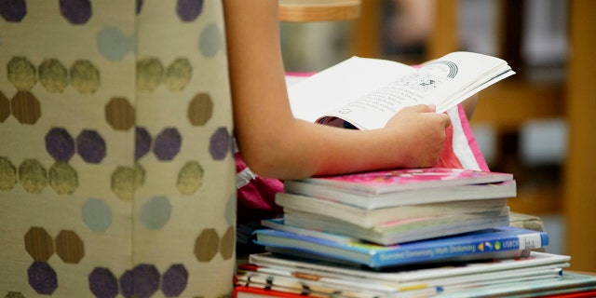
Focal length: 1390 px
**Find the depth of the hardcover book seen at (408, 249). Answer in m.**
1.282 metres

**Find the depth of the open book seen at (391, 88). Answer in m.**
1.533 metres

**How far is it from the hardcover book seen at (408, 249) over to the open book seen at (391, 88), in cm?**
29.7 centimetres

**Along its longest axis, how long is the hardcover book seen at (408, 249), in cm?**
27.5 centimetres

